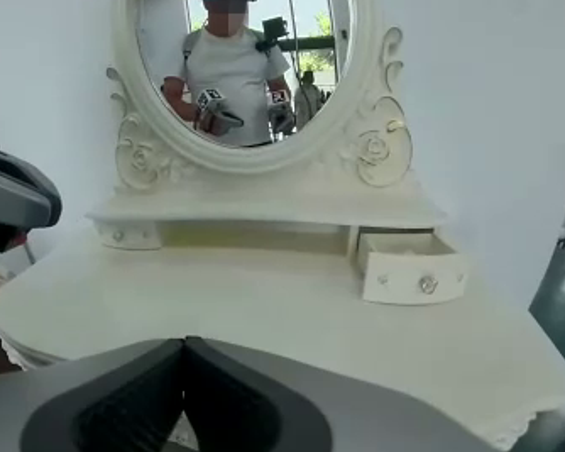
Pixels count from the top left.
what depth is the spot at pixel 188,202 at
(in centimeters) About 51.6 cm
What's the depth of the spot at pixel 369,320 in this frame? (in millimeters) About 365 mm
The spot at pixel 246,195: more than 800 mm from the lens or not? No
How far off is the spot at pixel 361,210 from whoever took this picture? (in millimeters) About 492 mm
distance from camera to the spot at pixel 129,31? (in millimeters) About 397 mm
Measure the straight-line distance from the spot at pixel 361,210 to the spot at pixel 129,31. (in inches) About 23.7 in
